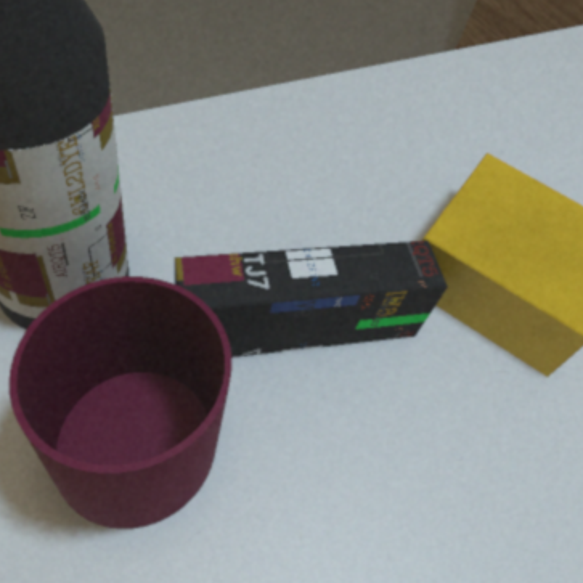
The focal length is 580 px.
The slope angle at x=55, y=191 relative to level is 90 degrees.
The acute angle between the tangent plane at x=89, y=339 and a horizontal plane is 89 degrees.
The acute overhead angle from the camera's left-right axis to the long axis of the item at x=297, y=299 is 12 degrees.
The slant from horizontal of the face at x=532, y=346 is 90 degrees.
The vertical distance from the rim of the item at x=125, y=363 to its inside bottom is 0.074 meters.
